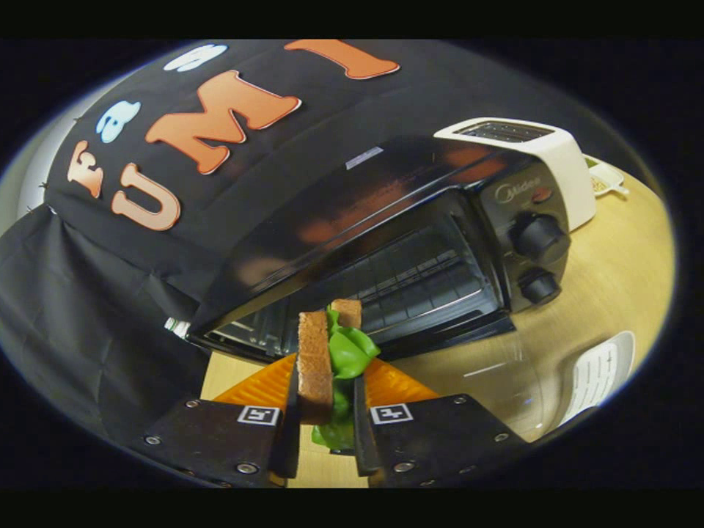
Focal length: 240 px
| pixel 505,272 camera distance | 0.140 metres. |
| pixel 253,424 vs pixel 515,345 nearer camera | Pixel 253,424. |
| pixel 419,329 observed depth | 0.230 metres. |
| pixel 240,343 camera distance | 0.257 metres. |
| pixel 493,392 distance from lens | 0.164 metres. |
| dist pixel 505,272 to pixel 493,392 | 0.134 metres. |
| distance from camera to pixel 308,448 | 0.222 metres. |
